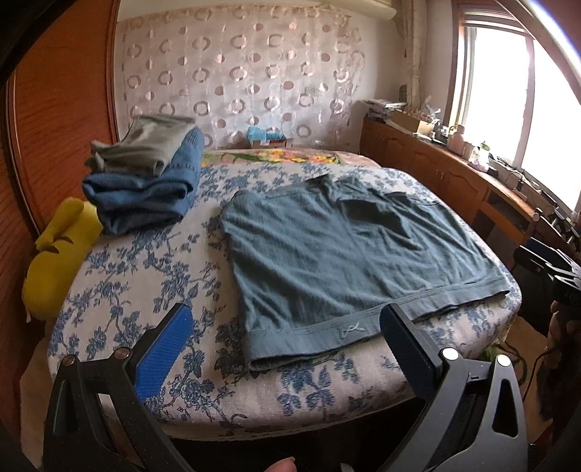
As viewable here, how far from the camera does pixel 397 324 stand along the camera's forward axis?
0.084 meters

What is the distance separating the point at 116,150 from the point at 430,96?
220.6cm

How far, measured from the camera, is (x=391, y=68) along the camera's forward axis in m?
1.551

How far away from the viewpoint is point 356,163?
126.6 cm

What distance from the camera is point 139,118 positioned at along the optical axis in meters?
0.305

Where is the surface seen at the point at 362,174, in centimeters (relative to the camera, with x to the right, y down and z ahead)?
(17.5, -15.9, 46.9)

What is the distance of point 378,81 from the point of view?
164.9 centimetres

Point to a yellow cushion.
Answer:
(58, 254)

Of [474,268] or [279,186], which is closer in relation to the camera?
[474,268]

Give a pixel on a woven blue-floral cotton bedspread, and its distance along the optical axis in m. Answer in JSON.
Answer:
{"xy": [153, 276], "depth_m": 0.208}

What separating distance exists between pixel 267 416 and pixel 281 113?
6.794ft

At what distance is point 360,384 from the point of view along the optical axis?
0.140 m

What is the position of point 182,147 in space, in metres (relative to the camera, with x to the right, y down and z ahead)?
(-0.153, -0.145, 0.288)

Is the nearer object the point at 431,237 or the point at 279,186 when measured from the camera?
the point at 431,237

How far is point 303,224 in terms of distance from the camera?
28.9 centimetres

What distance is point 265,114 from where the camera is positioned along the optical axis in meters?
1.737

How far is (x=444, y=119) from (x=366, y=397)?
211.7cm

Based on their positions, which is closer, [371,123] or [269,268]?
[269,268]

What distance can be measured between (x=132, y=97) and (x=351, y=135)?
2.107 metres
